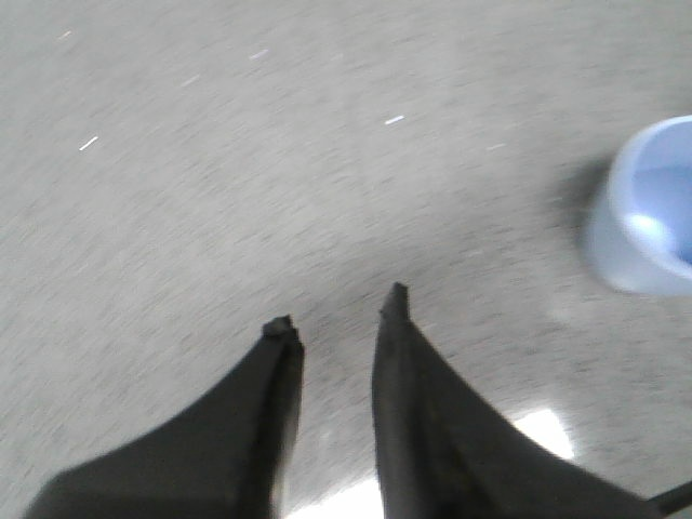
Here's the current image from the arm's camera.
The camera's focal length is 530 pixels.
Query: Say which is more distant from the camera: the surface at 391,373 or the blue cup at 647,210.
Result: The blue cup at 647,210
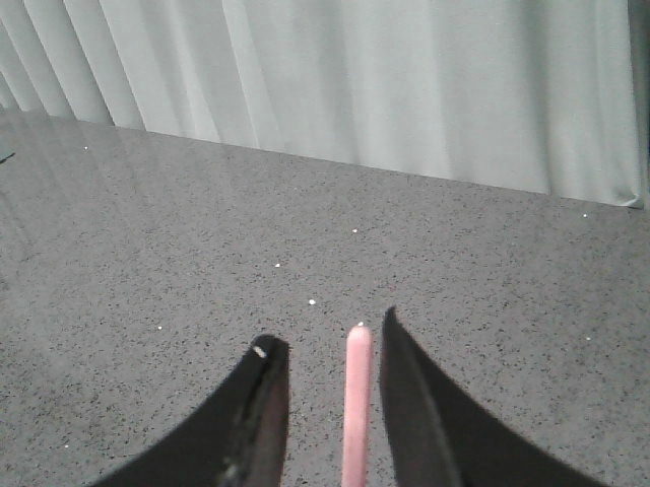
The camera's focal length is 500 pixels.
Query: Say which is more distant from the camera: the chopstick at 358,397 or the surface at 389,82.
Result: The surface at 389,82
